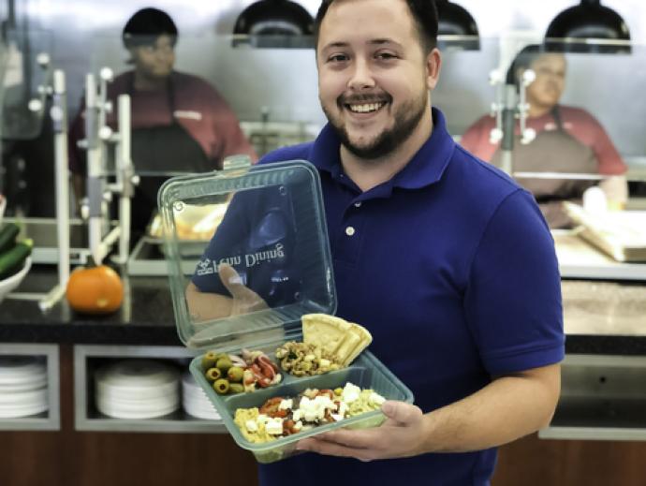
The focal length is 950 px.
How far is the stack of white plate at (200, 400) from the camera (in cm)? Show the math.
Edge pixels: (186, 373), (218, 421)
Real size ≈ 14.0 cm
Apparent size = √((218 − 186)² + (421 − 373)²) = 58 px
Depth = focal length × real size / apparent size = 950 × 14.0 / 58 = 229.3 cm
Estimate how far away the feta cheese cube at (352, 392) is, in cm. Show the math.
Edge pixels: (349, 382), (349, 402)
Real size ≈ 2.9 cm
Apparent size = 402 − 382 = 20 px
Depth = focal length × real size / apparent size = 950 × 2.9 / 20 = 137.8 cm
